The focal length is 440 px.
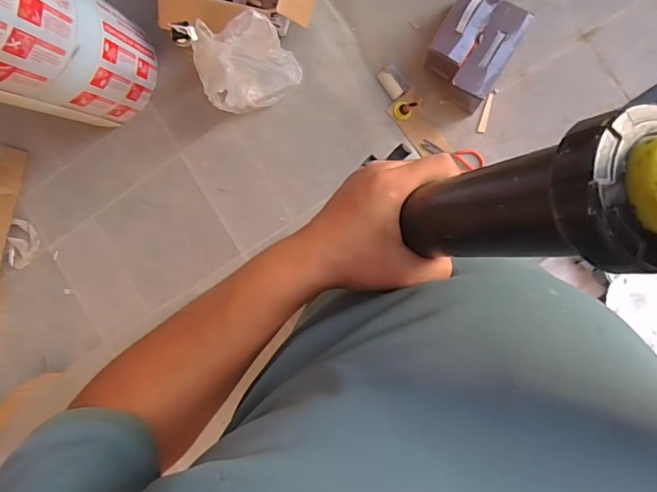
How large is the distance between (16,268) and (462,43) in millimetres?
1652

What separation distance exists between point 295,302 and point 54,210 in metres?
1.496

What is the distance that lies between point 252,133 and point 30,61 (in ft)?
2.064

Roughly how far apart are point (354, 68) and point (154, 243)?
3.007 feet

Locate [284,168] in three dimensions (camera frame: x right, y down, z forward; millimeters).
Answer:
(-143, -252, 1405)

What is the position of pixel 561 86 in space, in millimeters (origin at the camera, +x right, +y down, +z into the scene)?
(692, -480, 1320)

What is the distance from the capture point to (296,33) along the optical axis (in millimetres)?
1329

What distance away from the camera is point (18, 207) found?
1.506m

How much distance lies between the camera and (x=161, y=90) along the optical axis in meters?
1.432

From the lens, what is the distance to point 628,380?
0.247 m

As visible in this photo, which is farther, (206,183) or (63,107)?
(206,183)

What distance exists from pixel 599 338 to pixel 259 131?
126.4cm

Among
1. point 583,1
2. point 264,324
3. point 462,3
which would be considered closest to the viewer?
point 264,324

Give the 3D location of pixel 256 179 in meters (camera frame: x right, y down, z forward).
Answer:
(-0.241, -0.223, 1.442)

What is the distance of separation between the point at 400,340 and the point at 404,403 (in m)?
0.063

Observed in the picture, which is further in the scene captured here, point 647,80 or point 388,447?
point 647,80

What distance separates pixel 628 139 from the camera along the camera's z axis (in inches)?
6.37

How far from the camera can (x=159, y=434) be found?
1.074 feet

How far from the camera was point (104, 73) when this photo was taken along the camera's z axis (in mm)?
1182

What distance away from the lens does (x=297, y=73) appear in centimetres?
134.2

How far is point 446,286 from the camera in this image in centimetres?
29.8

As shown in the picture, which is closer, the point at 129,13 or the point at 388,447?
the point at 388,447

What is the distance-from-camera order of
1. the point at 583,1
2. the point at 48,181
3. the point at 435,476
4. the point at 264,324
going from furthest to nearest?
the point at 48,181 > the point at 583,1 > the point at 264,324 > the point at 435,476
